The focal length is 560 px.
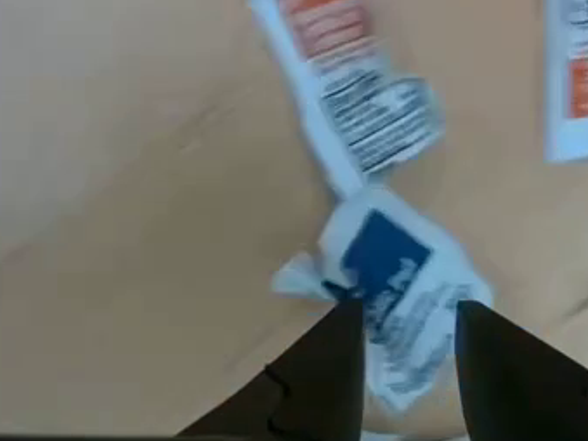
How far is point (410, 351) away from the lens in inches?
5.13

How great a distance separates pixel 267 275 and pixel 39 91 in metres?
0.058

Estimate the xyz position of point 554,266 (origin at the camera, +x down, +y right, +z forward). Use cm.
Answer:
(1.2, 6.7, 14.0)

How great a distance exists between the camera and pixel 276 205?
12.3 centimetres

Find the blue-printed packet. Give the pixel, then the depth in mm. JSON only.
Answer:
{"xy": [378, 243], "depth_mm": 125}

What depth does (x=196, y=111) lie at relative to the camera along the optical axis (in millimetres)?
117

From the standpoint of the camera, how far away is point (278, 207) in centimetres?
12.3

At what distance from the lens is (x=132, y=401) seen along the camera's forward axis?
0.404 ft

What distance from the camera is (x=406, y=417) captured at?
13.6 cm

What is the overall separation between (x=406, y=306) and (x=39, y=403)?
8.1cm

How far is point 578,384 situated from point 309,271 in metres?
0.067

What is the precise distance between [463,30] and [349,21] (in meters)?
0.028

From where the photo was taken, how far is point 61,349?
0.118 metres

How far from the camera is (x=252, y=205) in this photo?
0.122m

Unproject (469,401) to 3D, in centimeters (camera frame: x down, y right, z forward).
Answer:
(3.0, 2.9, 9.0)
